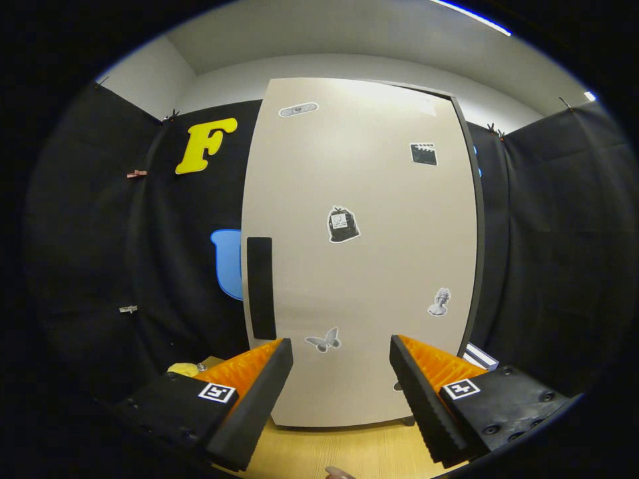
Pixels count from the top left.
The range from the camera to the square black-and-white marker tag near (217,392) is 61 millimetres.
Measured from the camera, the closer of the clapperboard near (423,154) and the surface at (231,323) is the clapperboard near (423,154).
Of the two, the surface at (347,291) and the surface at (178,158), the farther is the surface at (178,158).
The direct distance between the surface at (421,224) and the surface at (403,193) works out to 50 millimetres.
